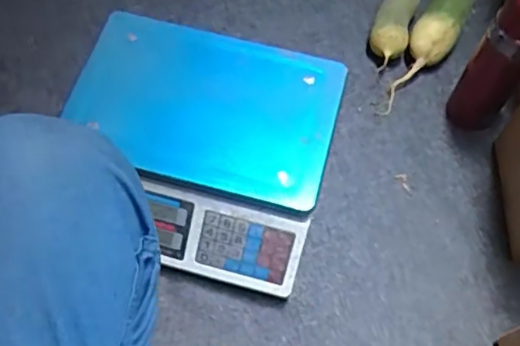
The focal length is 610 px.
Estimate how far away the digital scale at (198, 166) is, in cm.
78.7
